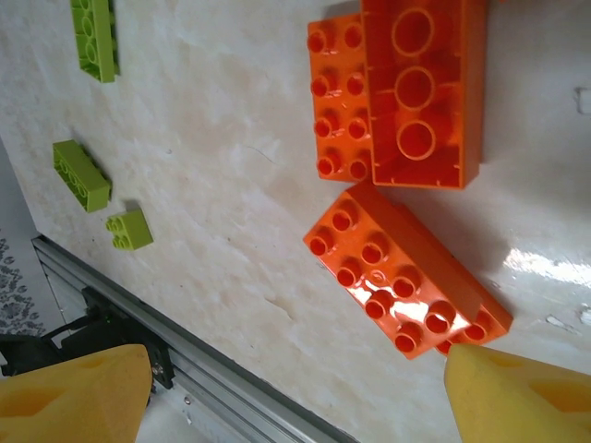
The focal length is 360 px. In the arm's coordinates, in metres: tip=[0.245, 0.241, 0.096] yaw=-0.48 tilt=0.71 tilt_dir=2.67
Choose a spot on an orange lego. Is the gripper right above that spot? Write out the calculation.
Orange lego: at (411, 286)
Going straight down, the gripper lands at: (394, 273)
Offset right in the image ~ 0.006 m
Offset up in the image ~ -0.003 m
Image right, in the arm's axes = (cos(yaw), sin(yaw)) = (cos(-0.48), sin(-0.48)) = (0.887, -0.462)
Image up, in the arm's axes = (-sin(yaw), cos(yaw)) = (0.462, 0.887)
Move = offset right * image right + offset up * image up = 0.006 * (0.887, -0.462) + (-0.003) * (0.462, 0.887) = (0.004, -0.005) m
Target = tip + move = (0.245, 0.241) + (0.004, -0.005) = (0.249, 0.236) m
Length of the move = sqrt(0.004**2 + (-0.005)**2) = 0.006 m
Lined up (within 0.02 m)? 0.006 < 0.02, so yes
